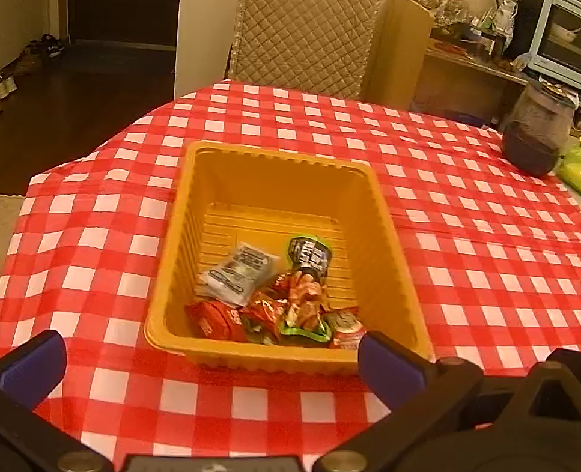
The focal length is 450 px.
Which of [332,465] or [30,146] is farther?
[30,146]

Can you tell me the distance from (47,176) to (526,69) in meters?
1.46

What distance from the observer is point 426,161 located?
2.341 ft

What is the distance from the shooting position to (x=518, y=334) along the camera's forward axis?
457 millimetres

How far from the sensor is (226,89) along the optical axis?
78.1 centimetres

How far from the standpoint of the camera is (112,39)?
2.93 m

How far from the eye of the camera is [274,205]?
0.53 m

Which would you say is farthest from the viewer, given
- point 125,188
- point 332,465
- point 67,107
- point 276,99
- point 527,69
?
point 67,107

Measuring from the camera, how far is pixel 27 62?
233.1 centimetres

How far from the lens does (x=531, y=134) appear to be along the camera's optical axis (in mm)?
743

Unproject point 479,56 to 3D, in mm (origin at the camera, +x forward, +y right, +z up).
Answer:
(1272, 630, 560)

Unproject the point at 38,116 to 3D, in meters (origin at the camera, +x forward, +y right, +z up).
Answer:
(2.026, -1.309, 0.638)

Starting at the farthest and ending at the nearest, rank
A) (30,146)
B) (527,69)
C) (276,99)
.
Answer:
(30,146), (527,69), (276,99)

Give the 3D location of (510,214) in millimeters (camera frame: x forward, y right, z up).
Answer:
(649, 351, 31)

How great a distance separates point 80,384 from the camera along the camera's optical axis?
310 mm

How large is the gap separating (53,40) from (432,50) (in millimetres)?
2650

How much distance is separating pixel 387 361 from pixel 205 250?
1.162ft

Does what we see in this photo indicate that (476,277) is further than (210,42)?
No

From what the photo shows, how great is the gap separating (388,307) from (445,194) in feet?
1.04

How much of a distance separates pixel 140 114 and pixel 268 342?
2109mm

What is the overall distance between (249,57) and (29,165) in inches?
44.19

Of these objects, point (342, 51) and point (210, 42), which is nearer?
point (342, 51)

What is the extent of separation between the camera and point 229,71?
52.47 inches
